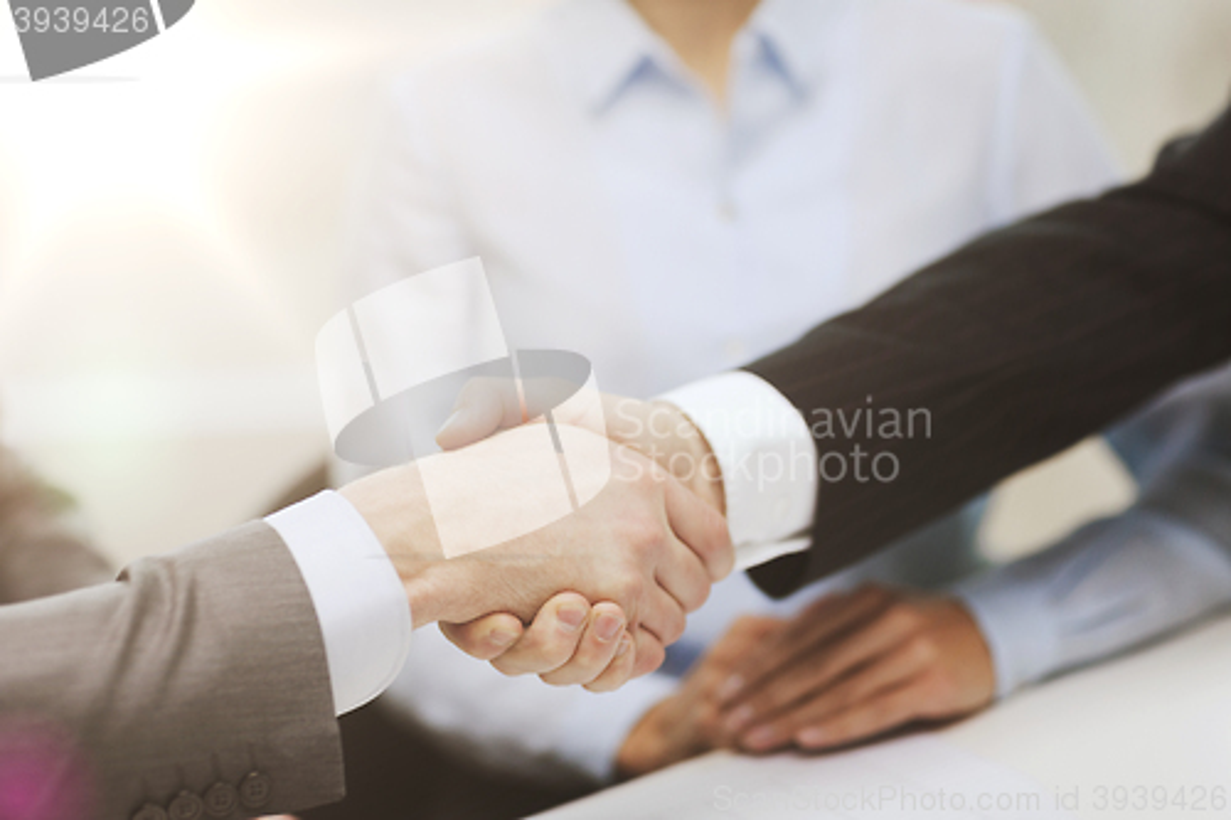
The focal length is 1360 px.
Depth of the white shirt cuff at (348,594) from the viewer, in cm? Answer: ~55.2 centimetres
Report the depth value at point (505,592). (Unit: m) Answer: ~0.586 metres
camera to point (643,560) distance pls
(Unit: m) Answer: ~0.615 metres
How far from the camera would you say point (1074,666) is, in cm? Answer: ~78.6 centimetres
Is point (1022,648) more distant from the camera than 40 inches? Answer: no
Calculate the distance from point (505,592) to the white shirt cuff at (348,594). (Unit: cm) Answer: ~7.0 centimetres
